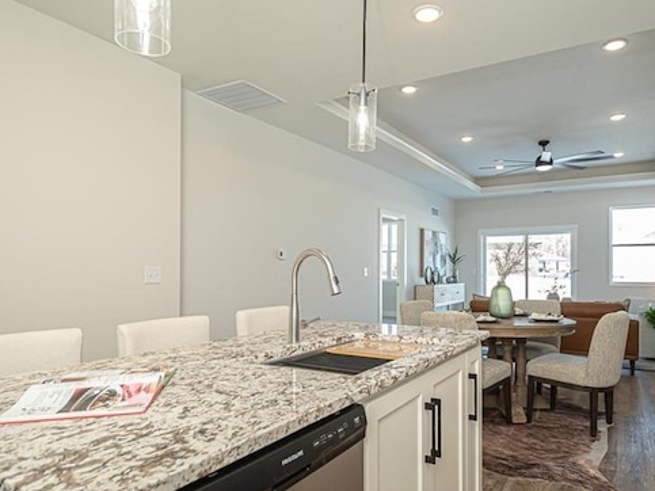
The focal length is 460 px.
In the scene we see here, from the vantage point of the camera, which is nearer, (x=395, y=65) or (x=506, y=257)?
(x=395, y=65)

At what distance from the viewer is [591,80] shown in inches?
160

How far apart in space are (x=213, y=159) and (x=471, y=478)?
3193 mm

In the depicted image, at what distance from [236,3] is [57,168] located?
1.46 metres

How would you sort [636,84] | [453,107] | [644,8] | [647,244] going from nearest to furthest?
[644,8], [636,84], [453,107], [647,244]

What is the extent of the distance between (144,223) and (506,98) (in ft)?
12.0

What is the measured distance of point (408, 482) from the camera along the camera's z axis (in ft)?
4.89

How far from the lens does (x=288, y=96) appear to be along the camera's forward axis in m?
3.94

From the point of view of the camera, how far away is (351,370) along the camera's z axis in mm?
1553

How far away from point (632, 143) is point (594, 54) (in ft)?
10.8

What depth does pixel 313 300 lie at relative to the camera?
508 centimetres

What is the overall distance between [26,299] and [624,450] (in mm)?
3845

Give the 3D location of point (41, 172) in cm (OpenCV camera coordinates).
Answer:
(-167, -43, 285)

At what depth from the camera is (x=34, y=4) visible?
2.76m

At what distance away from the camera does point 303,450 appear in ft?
3.35

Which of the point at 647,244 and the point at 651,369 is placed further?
the point at 647,244

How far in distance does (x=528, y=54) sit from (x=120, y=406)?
10.3 feet

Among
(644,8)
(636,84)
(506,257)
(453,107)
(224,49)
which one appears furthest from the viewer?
(506,257)

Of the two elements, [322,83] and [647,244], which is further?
[647,244]

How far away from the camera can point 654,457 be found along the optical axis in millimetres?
2742

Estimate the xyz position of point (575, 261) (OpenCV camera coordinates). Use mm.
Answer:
(4743, 298, 8298)

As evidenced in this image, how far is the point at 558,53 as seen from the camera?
140 inches

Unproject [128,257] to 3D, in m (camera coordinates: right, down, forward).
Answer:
(-1.35, 0.08, 3.26)
